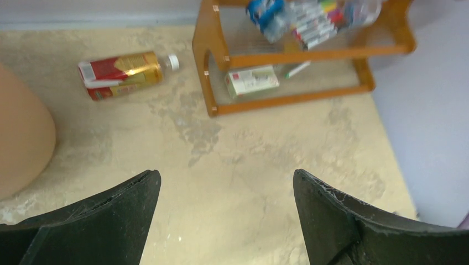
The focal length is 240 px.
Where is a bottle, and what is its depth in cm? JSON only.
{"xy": [114, 75], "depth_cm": 43.2}
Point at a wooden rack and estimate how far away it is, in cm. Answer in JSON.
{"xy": [355, 48], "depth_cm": 50.8}
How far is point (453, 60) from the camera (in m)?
0.535
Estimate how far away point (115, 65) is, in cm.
43.7
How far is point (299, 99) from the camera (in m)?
0.602
